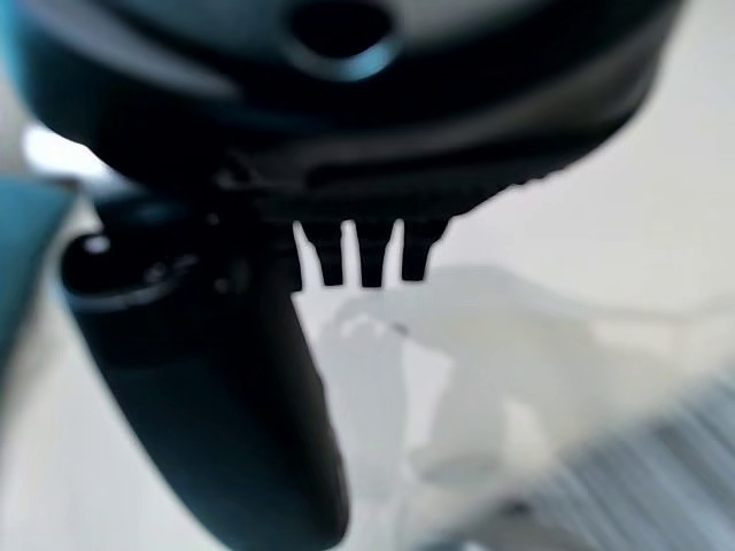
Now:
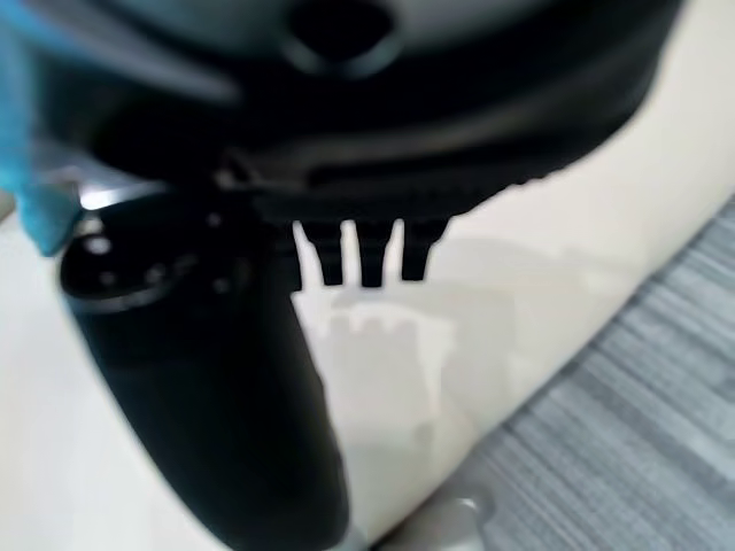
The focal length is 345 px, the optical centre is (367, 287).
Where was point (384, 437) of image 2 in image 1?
[499, 429]
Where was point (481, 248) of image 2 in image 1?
[644, 250]
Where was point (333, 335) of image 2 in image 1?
[453, 312]
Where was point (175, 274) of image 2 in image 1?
on the gripper
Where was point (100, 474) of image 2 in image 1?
hidden
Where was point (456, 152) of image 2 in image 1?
on the gripper
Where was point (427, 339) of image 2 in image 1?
[566, 335]
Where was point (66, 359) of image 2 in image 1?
hidden
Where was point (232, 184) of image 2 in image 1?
on the gripper
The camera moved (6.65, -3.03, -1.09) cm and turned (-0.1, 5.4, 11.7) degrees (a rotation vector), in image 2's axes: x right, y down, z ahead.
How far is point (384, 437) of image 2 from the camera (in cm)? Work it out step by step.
In image 1: (499, 429)
Lens distortion: small
With the camera's turn undone = (499, 429) rotated by (0.1, -5.4, -11.7) degrees = (488, 398)
Shift in x = 488 - 384 = 104 px
Pixels from centre = 488 - 367 = 121 px
Depth = (focal length * move right - pixels from centre * move ahead) / shift = (345 * 6.65 - 121 * (-1.09)) / 104 = (2294.25 - (-131.89)) / 104 = 2426.14 / 104 = 23.3 cm
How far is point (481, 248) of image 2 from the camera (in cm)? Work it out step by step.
In image 1: (644, 250)
Lens distortion: small
With the camera's turn undone = (644, 250) rotated by (0.1, -5.4, -11.7) degrees = (582, 203)
Shift in x = 582 - 481 = 101 px
Pixels from centre = 582 - 367 = 215 px
Depth = (focal length * move right - pixels from centre * move ahead) / shift = (345 * 6.65 - 215 * (-1.09)) / 101 = (2294.25 - (-234.35)) / 101 = 2528.6 / 101 = 25.0 cm
